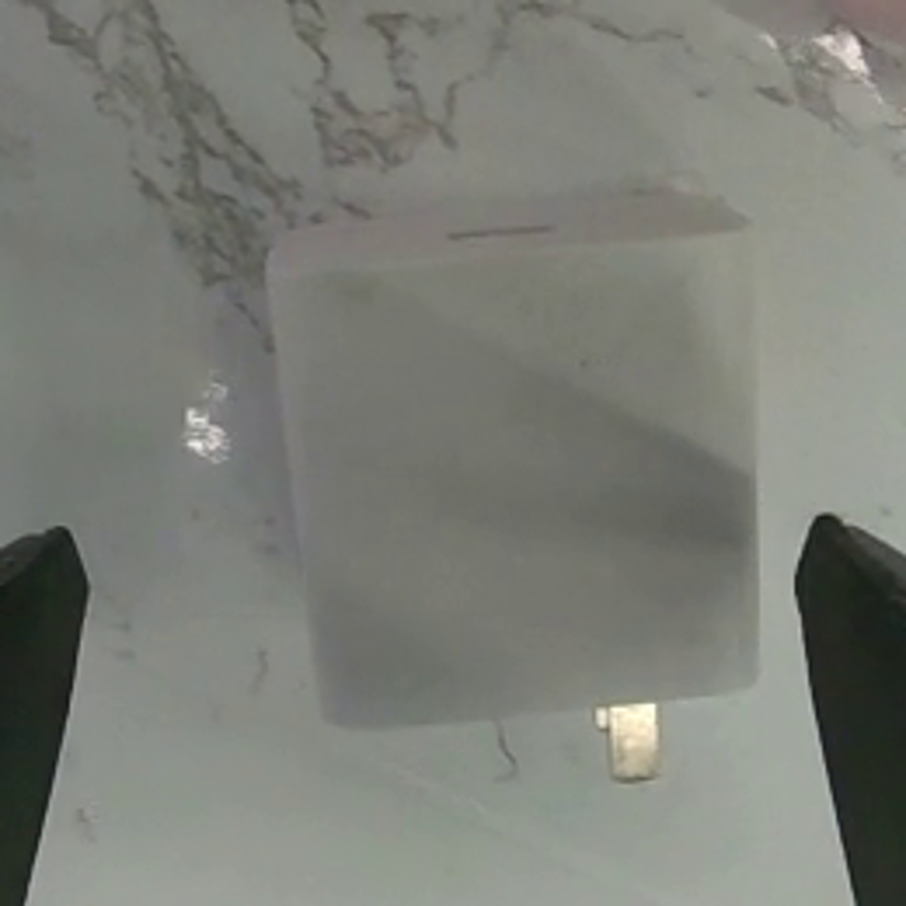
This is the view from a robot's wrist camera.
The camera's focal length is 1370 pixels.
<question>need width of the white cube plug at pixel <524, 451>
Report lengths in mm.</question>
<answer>52 millimeters</answer>
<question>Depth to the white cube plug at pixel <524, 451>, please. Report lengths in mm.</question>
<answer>151 millimeters</answer>
